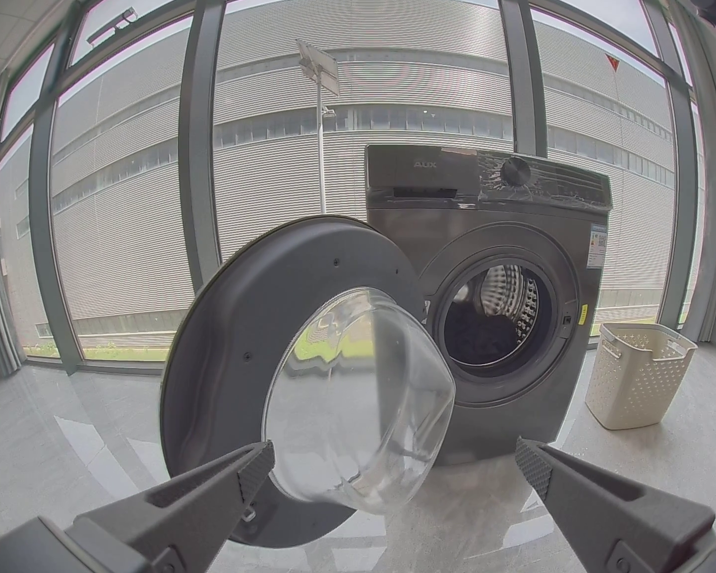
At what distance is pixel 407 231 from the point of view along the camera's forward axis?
47.5 cm

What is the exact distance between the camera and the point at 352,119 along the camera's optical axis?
102.5 cm

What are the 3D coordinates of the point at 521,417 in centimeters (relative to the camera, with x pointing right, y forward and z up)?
(45.4, 57.4, -36.2)

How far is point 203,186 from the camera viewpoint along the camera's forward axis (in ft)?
3.38

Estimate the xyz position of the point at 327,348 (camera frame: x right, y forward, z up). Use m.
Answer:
(-0.031, 0.255, -0.061)

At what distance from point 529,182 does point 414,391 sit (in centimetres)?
45.5

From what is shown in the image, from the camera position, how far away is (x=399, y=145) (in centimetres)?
44.5

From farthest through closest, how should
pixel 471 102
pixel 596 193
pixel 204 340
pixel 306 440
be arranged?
pixel 471 102 → pixel 596 193 → pixel 306 440 → pixel 204 340

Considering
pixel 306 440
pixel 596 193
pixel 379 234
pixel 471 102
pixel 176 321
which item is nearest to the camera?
pixel 306 440

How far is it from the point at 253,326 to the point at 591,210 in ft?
2.24

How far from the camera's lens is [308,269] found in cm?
23.9

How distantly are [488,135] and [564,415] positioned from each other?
46.28 inches

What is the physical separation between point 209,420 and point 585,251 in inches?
28.71

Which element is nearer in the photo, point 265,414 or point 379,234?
point 265,414

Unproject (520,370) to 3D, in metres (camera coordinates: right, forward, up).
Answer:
(0.406, 0.548, -0.206)

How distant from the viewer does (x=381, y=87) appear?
0.98 meters

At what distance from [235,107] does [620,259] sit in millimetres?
2183

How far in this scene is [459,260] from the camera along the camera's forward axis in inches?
19.22

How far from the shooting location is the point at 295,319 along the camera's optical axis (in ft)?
0.76

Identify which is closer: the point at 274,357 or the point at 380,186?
the point at 274,357

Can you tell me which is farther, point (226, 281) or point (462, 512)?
point (462, 512)

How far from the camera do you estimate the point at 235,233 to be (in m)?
1.15

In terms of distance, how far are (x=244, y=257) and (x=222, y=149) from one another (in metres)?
1.18
